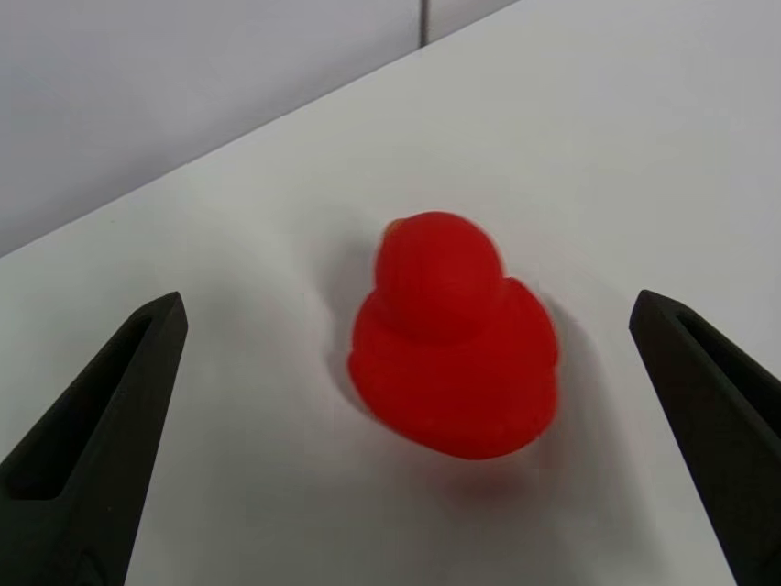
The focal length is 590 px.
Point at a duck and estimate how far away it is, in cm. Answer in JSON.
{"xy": [454, 367], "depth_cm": 12.8}
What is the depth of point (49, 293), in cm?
17.1
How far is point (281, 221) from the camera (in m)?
0.18
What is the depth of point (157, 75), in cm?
16.9
